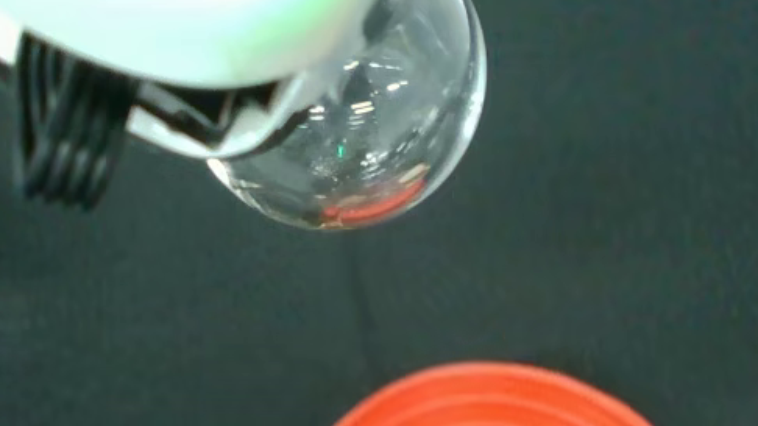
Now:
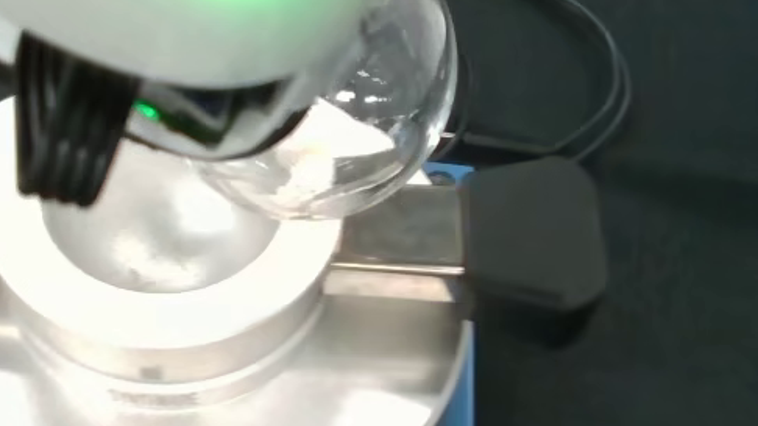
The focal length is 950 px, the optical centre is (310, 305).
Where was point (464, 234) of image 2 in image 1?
out of view
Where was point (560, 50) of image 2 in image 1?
out of view
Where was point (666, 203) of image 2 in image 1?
out of view
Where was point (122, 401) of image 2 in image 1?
out of view
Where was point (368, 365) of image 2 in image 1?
out of view
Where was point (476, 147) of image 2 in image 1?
out of view
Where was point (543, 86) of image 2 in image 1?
out of view
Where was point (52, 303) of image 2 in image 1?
out of view
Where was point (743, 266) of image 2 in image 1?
out of view
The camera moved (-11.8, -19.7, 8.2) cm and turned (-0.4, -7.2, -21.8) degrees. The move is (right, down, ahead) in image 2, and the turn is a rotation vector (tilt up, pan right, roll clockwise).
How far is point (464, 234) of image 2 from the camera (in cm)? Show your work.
Match in image 1: out of view, so can't triangulate
Depth by eye ~ 21.2 cm
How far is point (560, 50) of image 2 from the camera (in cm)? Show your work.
Match in image 1: out of view, so can't triangulate
Depth by eye ~ 41.9 cm
